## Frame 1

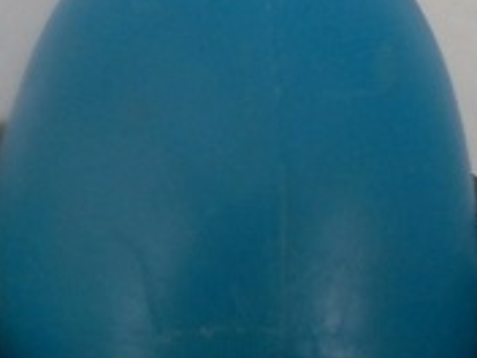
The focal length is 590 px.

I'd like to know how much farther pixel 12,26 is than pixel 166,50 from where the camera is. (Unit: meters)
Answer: Approximately 0.127 meters
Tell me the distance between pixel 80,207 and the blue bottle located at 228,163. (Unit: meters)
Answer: Approximately 0.018 meters
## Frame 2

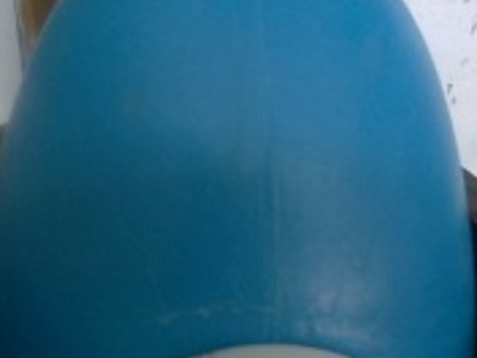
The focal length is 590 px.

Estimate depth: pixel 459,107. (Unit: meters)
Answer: Approximately 0.475 meters
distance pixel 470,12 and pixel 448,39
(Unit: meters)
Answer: Approximately 0.024 meters
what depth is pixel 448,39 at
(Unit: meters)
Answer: Approximately 0.454 meters
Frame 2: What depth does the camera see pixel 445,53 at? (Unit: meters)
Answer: Approximately 0.458 meters
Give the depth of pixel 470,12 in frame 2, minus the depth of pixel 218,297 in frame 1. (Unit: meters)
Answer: 0.387 meters
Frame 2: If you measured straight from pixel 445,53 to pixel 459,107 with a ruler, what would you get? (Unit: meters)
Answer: Approximately 0.044 meters
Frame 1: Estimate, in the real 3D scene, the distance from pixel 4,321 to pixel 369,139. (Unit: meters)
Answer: Approximately 0.049 meters
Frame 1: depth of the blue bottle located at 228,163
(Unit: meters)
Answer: Approximately 0.069 meters
